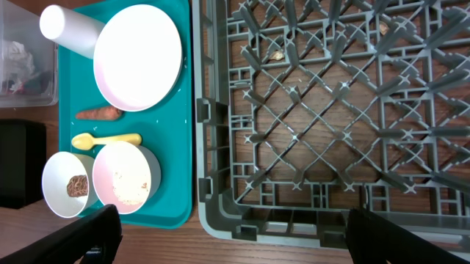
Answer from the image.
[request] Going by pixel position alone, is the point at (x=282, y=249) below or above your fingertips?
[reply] Below
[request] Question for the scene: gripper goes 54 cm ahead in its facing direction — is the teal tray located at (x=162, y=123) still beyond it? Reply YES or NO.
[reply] NO
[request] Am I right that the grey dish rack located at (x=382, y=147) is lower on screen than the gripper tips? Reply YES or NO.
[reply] NO
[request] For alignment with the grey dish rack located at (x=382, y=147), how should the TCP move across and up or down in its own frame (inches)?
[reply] Right 7.5 in / down 2.9 in
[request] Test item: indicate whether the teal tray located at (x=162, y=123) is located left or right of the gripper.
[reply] Left
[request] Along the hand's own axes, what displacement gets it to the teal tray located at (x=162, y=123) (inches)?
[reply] Left 4.9 in / down 3.5 in / forward 12.2 in
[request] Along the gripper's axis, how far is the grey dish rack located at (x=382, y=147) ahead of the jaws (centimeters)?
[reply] 19.4 cm
